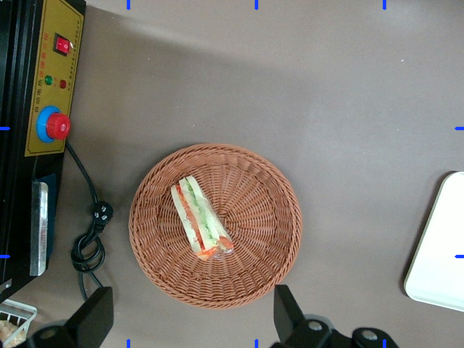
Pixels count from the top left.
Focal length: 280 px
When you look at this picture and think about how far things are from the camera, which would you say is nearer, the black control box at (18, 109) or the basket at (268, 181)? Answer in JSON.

{"estimate": "black control box"}

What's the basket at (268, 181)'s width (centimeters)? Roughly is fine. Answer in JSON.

{"estimate_cm": 29}

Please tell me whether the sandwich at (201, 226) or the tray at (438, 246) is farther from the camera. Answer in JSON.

{"estimate": "tray"}

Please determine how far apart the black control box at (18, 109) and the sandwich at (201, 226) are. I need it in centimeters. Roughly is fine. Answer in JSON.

{"estimate_cm": 29}

